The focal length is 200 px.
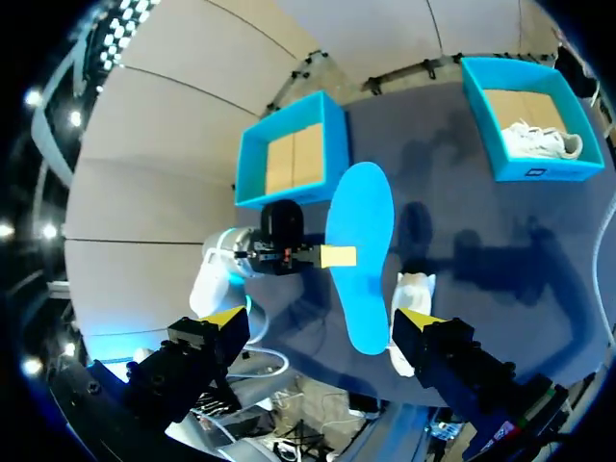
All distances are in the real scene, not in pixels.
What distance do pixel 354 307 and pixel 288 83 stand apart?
2483 mm

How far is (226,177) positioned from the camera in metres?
1.863

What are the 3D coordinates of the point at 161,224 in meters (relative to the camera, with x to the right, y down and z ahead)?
(-1.339, -0.099, 1.302)

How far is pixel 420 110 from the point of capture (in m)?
0.454

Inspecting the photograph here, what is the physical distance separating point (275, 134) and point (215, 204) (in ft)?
4.449

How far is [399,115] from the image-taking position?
0.489m

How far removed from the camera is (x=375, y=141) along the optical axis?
53.2cm

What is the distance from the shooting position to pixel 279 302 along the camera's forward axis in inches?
28.40

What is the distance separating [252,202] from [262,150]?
27.7 cm

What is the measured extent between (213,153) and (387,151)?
5.823 ft

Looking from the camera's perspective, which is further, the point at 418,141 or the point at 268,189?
the point at 268,189

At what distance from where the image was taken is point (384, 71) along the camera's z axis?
112.5 cm

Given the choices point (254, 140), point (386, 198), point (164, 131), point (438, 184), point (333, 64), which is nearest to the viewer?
point (386, 198)

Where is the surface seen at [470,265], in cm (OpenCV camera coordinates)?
(35.7, 6.9, 38.9)

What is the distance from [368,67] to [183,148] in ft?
5.542

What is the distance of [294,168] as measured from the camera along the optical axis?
693mm

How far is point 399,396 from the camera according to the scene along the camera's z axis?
445 mm

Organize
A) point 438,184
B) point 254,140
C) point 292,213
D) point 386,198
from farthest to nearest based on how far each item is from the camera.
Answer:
point 254,140 → point 438,184 → point 292,213 → point 386,198

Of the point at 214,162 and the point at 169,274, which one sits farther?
the point at 214,162

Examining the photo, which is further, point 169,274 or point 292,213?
point 169,274

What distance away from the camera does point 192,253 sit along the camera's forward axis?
1.574 m

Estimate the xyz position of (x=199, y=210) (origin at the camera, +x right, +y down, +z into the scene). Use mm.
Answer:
(-1123, -243, 1616)

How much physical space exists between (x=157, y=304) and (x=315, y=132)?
5.976ft
